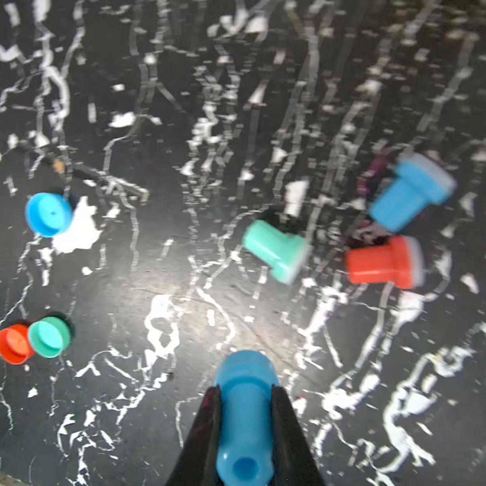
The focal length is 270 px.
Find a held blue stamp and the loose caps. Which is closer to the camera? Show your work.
Held blue stamp: pixel (242, 416), depth ≈ 7.8 cm
Loose caps: pixel (48, 215), depth ≈ 18.0 cm
Comparison: 7.8 < 18.0
Answer: held blue stamp
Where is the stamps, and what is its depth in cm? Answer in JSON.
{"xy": [384, 260], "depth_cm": 14.2}
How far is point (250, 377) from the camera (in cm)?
9.4
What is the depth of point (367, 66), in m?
0.145
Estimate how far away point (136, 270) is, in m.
0.182
